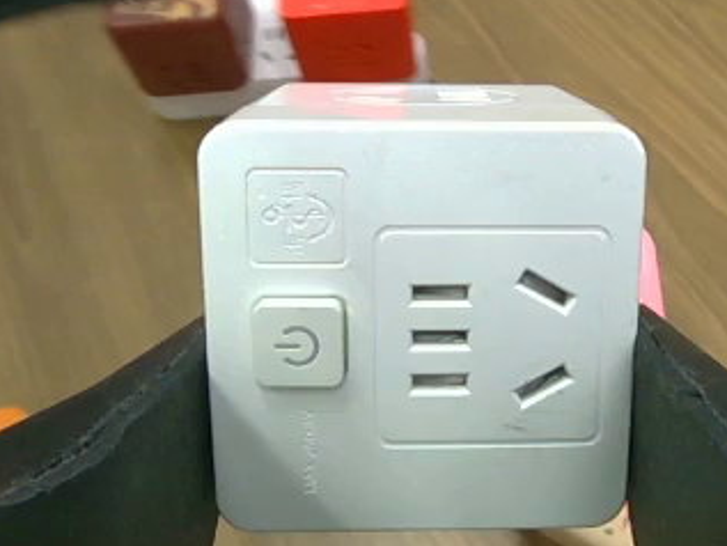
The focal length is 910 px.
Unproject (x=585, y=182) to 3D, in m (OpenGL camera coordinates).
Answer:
(0.029, 0.012, -0.116)

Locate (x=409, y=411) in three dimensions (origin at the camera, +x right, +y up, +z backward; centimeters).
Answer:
(0.6, -1.9, -12.4)

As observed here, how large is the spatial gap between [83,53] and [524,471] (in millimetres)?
480

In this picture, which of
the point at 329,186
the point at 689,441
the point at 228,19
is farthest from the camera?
the point at 228,19

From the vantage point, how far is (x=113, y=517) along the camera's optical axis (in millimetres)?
100

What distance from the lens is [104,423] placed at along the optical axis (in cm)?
10.1

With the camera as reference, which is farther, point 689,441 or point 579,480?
point 579,480

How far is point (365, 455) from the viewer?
12.6 centimetres

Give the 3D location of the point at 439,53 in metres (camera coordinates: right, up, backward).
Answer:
(0.042, 0.123, -0.500)

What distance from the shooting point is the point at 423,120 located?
118 millimetres

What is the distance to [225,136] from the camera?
0.386 feet

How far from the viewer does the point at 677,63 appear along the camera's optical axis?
1.546 feet

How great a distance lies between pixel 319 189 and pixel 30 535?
0.05 metres

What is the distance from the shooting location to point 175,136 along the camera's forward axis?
49.0cm

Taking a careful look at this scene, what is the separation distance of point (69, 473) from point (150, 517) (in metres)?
0.02

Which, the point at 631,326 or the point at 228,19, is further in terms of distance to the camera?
the point at 228,19

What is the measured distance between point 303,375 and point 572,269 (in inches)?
1.50

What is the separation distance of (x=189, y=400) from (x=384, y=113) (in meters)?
0.05

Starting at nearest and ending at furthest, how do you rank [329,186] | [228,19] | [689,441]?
[689,441]
[329,186]
[228,19]

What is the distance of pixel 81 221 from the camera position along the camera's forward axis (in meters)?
0.46

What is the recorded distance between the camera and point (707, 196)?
1.373 feet

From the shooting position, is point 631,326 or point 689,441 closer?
point 689,441

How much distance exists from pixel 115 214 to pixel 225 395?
357 mm
